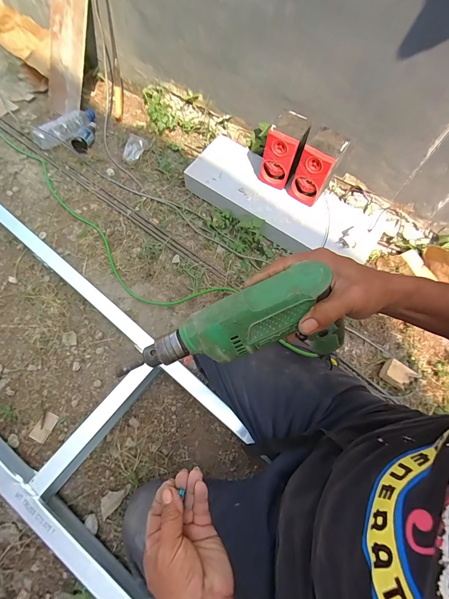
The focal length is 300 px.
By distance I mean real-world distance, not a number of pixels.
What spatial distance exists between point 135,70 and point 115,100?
0.120m

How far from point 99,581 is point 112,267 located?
70.1cm

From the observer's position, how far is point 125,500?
0.673 meters

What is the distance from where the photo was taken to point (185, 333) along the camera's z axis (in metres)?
0.312

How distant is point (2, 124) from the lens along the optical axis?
1.056 meters

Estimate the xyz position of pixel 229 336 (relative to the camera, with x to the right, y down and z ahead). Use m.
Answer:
(0.005, 0.038, 0.305)

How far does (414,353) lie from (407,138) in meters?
0.549

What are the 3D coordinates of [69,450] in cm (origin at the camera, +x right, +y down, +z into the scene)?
(-34.0, 33.2, 65.2)

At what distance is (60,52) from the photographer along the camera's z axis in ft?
3.311

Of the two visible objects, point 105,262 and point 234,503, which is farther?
point 105,262

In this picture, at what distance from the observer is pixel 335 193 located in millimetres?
936

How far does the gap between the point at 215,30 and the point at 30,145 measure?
714 mm

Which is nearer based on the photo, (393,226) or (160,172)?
(393,226)

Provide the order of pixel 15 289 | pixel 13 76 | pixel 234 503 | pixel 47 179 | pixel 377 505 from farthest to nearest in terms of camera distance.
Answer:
pixel 13 76 → pixel 47 179 → pixel 15 289 → pixel 234 503 → pixel 377 505

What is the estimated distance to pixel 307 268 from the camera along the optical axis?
305 millimetres

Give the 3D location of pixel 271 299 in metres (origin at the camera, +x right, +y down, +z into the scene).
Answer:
(0.048, 0.000, 0.299)

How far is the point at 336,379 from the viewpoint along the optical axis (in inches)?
19.80

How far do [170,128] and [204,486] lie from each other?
110.3 centimetres

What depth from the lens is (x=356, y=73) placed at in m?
0.666

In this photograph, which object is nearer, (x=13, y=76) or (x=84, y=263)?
(x=84, y=263)

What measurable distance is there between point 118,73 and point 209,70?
0.423 m

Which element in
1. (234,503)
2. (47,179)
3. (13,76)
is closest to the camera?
(234,503)

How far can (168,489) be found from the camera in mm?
358
